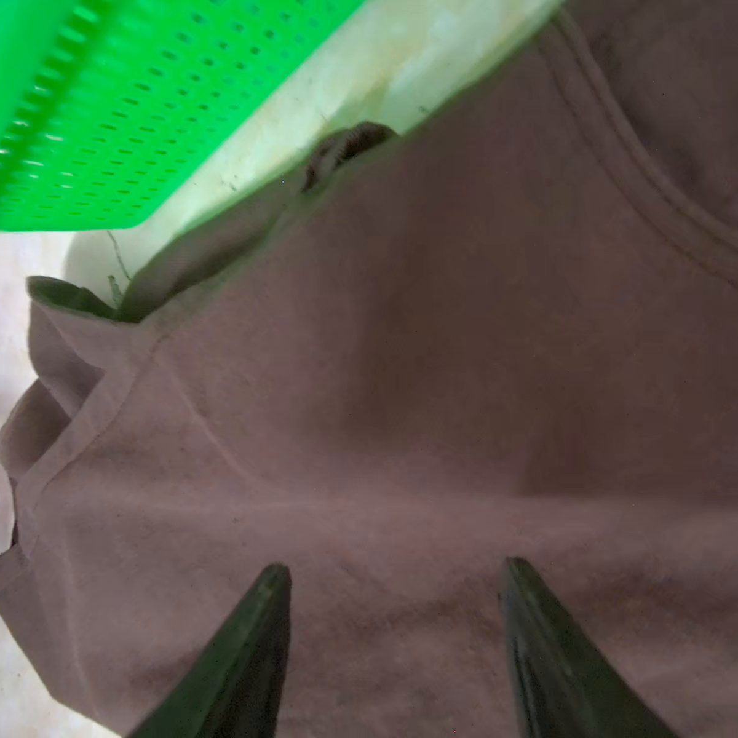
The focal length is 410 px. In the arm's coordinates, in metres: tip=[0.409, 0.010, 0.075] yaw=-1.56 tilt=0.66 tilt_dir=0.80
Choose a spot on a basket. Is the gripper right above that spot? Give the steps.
Basket: at (8, 114)
Where the gripper would land: (473, 513)
Gap right in the picture ~ -0.102 m
Gap up in the picture ~ 0.113 m
Picture right, in the arm's axes = (cos(yaw), sin(yaw)) = (cos(-1.56), sin(-1.56)) = (0.011, -1.000)
Picture up, in the arm's axes = (-sin(yaw), cos(yaw)) = (1.000, 0.011)
Move = gap right * picture right + gap up * picture up = -0.102 * (0.011, -1.000) + 0.113 * (1.000, 0.011) = (0.112, 0.103) m
New position = tip + move = (0.409, 0.010) + (0.112, 0.103) = (0.521, 0.113) m
Distance to move = sqrt(0.112**2 + 0.103**2) = 0.152 m
Lined up (within 0.02 m)? 0.152 >= 0.02, so no
